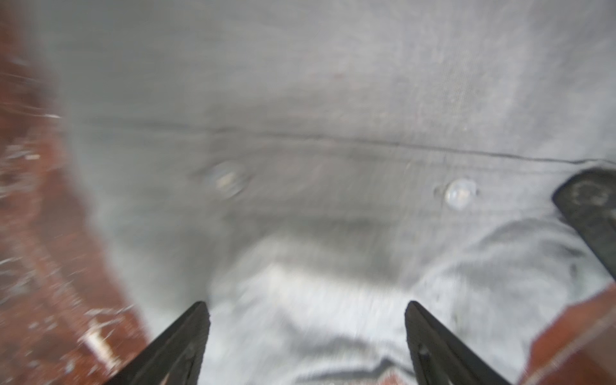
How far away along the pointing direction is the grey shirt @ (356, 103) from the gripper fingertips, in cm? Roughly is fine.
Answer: 4 centimeters along the approach axis.
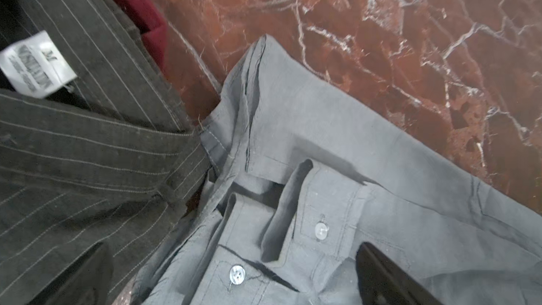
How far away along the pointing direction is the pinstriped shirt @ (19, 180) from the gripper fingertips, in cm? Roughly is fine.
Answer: 3 centimeters along the approach axis.
